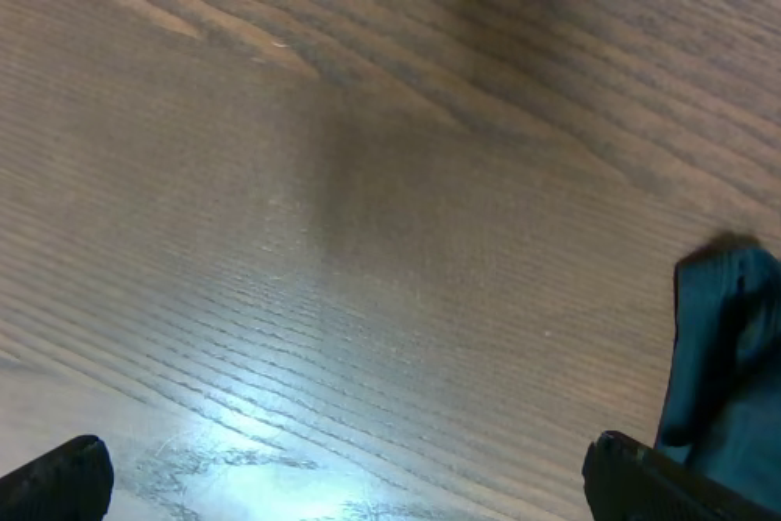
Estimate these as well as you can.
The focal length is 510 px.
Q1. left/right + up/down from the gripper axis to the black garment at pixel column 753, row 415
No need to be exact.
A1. Right by 20cm; down by 10cm.

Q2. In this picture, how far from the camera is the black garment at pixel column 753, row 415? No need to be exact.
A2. 25cm.

